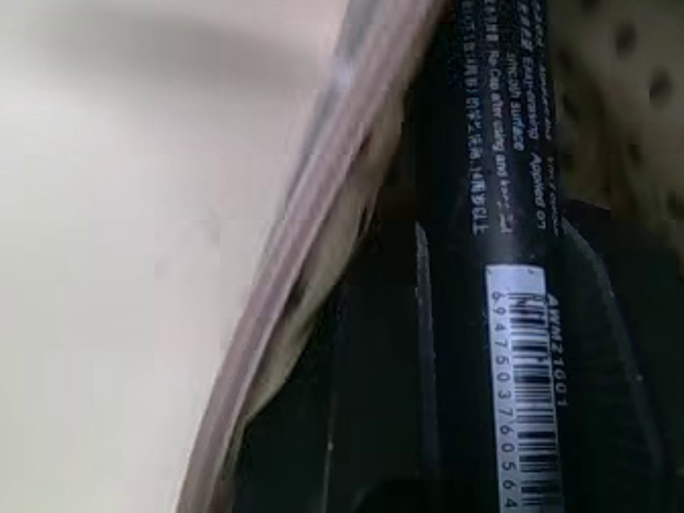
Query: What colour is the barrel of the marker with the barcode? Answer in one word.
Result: Black
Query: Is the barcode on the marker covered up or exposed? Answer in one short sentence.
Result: The barcode is exposed.
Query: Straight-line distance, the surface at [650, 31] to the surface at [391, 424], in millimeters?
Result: Approximately 56 millimetres.
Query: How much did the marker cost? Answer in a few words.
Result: Can't tell from the photo
